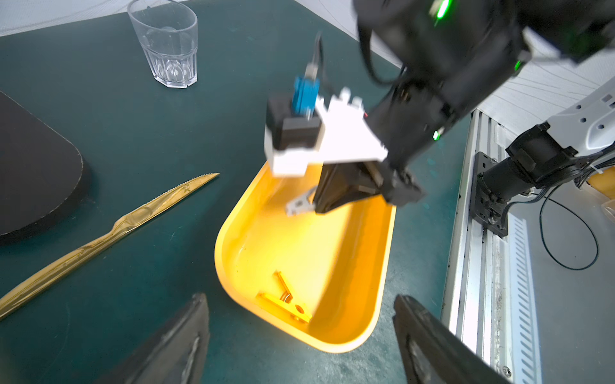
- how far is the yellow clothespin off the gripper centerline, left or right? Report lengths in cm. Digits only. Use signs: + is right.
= -1.7
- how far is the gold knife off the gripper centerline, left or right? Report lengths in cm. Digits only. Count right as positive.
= -22.3
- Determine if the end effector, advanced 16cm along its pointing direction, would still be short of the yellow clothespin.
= No
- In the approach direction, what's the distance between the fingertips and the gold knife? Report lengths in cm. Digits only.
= 8.2
